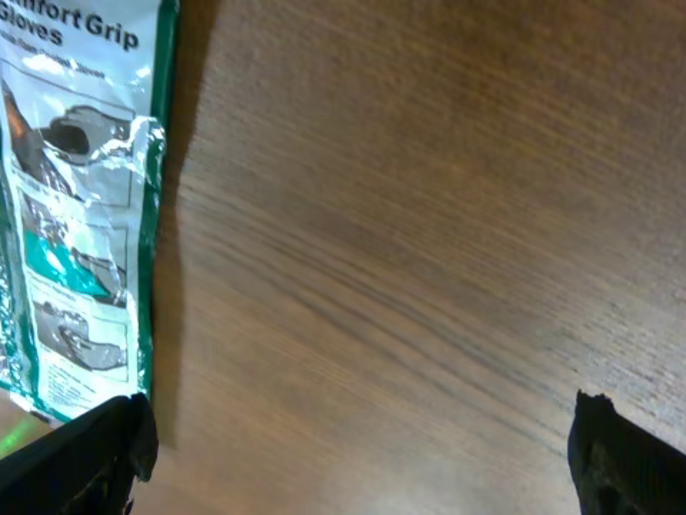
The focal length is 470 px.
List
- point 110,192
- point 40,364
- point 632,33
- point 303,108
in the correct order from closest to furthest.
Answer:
point 632,33 → point 303,108 → point 110,192 → point 40,364

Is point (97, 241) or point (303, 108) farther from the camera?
point (97, 241)

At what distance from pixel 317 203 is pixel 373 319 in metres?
0.050

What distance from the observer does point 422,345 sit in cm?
17.6

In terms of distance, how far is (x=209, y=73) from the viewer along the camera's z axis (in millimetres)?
153

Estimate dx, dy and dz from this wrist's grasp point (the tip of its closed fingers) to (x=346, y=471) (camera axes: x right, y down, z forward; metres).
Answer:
(0.001, 0.070, 0.131)

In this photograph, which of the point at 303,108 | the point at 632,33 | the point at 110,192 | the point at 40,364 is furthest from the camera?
the point at 40,364

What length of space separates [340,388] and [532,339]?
83mm

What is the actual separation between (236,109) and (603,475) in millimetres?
142

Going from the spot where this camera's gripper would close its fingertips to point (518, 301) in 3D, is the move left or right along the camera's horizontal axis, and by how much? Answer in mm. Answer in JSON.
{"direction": "right", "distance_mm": 58}

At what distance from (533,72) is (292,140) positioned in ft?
0.249

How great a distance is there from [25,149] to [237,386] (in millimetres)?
132

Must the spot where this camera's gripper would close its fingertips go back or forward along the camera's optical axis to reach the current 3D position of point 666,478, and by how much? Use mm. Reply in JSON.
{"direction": "back", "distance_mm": 26}

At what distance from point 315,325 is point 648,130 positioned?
13.0 cm

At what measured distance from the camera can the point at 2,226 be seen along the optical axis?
7.89 inches

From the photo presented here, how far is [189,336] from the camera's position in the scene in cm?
21.7

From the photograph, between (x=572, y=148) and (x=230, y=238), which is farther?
(x=230, y=238)

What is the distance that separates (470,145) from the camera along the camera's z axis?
137mm

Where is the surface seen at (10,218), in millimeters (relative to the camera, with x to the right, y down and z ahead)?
(-140, -16, 195)

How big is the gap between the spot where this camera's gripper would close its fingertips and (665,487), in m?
0.054

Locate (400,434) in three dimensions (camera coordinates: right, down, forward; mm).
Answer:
(25, 77, 201)

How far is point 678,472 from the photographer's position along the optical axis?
67mm

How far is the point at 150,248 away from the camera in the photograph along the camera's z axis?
7.42 inches

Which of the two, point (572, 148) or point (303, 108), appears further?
point (303, 108)

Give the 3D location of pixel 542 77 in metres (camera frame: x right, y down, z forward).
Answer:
(0.053, -0.048, 0.123)

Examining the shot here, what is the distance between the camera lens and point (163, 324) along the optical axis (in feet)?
0.719

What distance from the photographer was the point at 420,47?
0.129 metres
